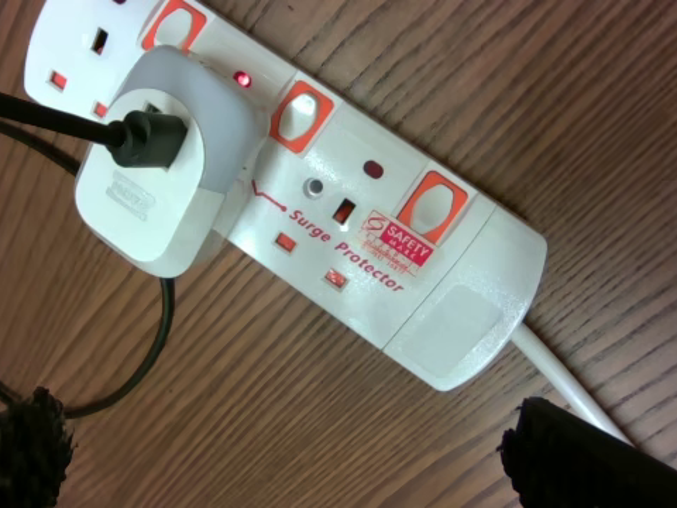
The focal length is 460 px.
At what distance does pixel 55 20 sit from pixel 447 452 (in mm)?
235

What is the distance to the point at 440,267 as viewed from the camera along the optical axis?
0.514 feet

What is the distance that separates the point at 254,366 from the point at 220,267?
0.049 m

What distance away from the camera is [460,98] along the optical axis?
6.56 inches

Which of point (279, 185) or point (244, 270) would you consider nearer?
point (279, 185)

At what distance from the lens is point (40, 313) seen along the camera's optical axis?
0.229 metres

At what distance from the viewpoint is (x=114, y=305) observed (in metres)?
0.218

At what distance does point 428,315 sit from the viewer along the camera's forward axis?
161 millimetres

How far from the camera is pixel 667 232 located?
167mm

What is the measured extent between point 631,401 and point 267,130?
0.557ft

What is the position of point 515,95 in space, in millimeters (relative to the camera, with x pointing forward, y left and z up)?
(163, -61, 55)

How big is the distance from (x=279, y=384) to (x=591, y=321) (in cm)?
13.1

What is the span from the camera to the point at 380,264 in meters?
0.160

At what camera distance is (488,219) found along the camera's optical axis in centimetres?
15.4

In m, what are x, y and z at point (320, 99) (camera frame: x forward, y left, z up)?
(0.154, 0.006, 0.052)

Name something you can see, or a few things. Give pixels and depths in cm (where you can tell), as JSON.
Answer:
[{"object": "adapter", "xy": [154, 175], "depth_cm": 13.0}, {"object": "socket", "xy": [342, 242], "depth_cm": 16.1}, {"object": "wrong red switch", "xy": [299, 116], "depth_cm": 15.4}, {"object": "small red light", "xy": [241, 81]}]

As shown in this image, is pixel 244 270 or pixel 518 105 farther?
pixel 244 270

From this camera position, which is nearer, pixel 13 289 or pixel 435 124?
pixel 435 124
